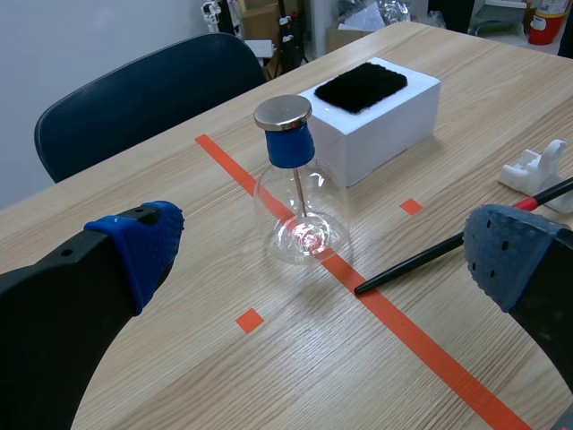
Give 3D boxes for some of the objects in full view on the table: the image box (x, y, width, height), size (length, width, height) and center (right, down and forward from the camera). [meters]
clear glass bottle: [254, 95, 95, 169], [0.085, 0.055, 0.155], [0.011, -0.020, 0.324] m

